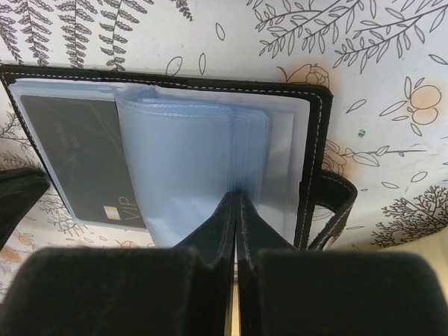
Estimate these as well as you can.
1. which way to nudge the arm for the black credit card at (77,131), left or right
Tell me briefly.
Left, that's it.
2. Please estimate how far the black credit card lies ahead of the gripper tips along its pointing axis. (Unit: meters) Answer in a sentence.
The black credit card is 0.025 metres ahead.
